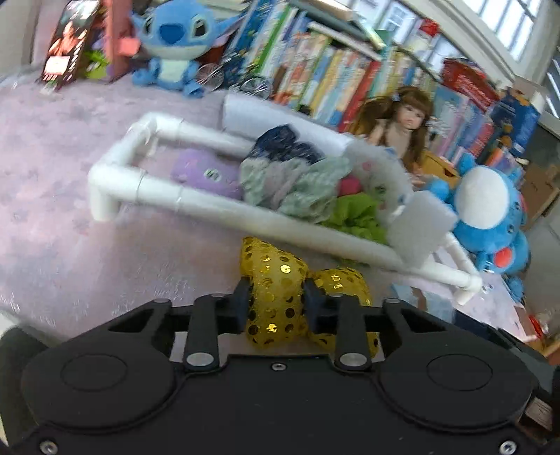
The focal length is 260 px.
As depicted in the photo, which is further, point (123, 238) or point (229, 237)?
point (229, 237)

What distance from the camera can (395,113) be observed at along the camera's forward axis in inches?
21.25

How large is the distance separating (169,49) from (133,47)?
9.6cm

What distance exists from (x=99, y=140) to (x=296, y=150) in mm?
221

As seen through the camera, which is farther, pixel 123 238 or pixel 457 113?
pixel 457 113

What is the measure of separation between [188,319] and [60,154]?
24.5 centimetres

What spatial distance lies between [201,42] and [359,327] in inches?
19.17

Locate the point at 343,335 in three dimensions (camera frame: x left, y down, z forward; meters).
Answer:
(-0.020, 0.034, 0.071)

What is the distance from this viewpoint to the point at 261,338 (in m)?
0.129

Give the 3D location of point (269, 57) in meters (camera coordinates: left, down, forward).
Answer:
(0.021, -0.388, 0.537)

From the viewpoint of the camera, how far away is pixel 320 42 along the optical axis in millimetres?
523

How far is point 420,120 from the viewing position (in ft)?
1.726

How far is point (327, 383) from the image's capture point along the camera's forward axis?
5.2 cm

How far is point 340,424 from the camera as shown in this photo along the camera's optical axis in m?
0.039

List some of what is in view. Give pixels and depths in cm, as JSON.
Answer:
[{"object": "purple plush", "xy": [207, 173], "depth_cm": 22.2}]

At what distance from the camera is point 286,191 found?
20.8 cm

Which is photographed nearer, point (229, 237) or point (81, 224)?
point (81, 224)

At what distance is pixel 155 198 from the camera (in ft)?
0.548
